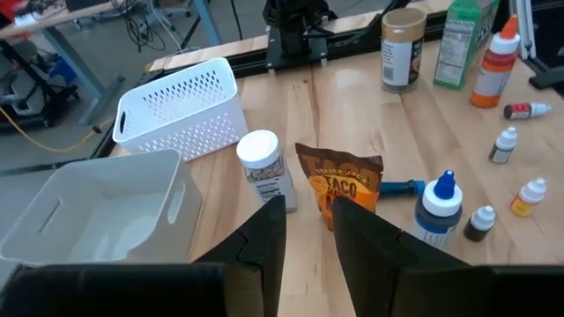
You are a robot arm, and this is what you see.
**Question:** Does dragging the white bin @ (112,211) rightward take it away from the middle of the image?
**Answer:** No

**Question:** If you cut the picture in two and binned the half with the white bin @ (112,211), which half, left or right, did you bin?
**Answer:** Left

